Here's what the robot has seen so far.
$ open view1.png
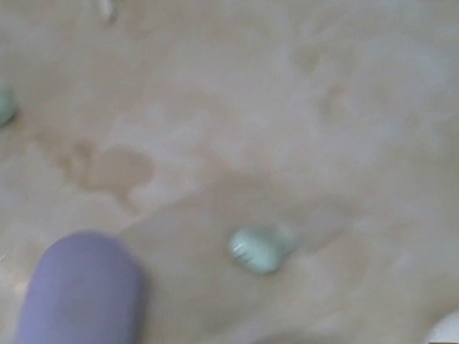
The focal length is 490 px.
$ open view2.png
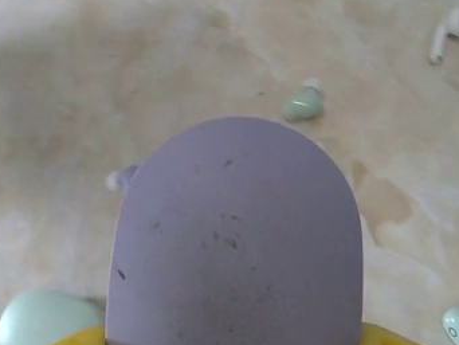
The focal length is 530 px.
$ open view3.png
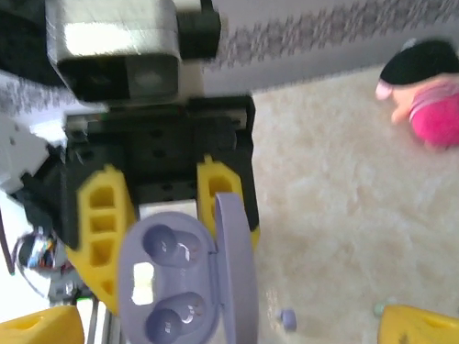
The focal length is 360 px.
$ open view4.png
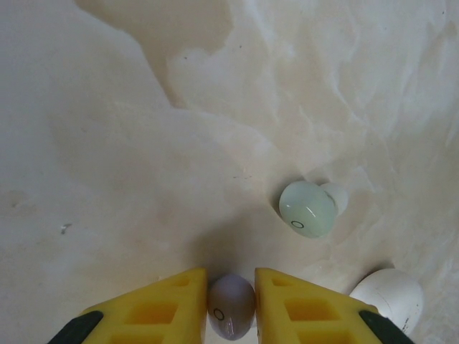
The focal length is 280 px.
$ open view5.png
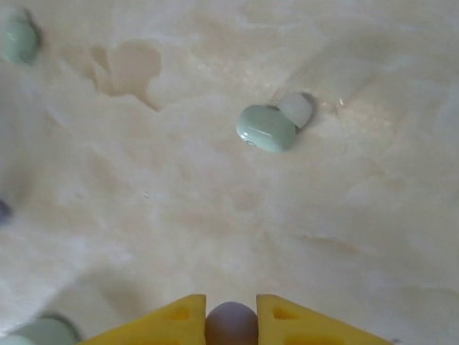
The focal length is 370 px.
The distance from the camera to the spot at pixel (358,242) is 13.5 cm.
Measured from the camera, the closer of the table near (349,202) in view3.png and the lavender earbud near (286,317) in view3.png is the lavender earbud.
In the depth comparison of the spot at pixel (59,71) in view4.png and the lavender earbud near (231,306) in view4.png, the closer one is the spot at pixel (59,71) in view4.png.
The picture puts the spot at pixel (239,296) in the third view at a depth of 11.4 cm.
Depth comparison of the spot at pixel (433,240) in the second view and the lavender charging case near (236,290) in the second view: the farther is the spot at pixel (433,240) in the second view.
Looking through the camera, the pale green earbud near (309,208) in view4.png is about 8.5 cm away.
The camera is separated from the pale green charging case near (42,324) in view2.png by 27.2 cm.
